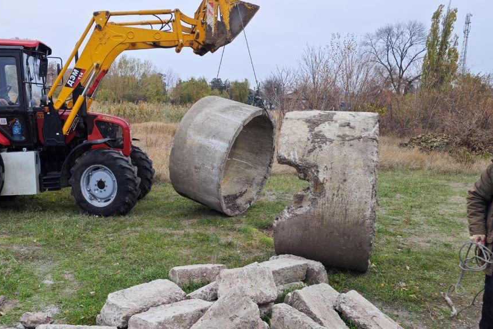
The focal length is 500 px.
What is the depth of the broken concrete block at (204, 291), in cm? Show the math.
Opposite edges: (186, 298), (217, 283)
Actual size ≈ 28.0 cm
Size in the image = √((217 - 186)² + (298 - 283)²) = 34 px
Depth = focal length × actual size / size in the image = 500 × 28.0 / 34 = 411.8 cm
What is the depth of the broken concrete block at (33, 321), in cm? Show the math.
Opposite edges: (19, 320), (52, 320)
Actual size ≈ 26.0 cm
Size in the image = 52 - 19 = 33 px
Depth = focal length × actual size / size in the image = 500 × 26.0 / 33 = 393.9 cm
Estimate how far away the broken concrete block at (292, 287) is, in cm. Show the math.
Opposite edges: (278, 291), (306, 284)
Actual size ≈ 25.8 cm
Size in the image = √((306 - 278)² + (291 - 284)²) = 29 px
Depth = focal length × actual size / size in the image = 500 × 25.8 / 29 = 444.8 cm
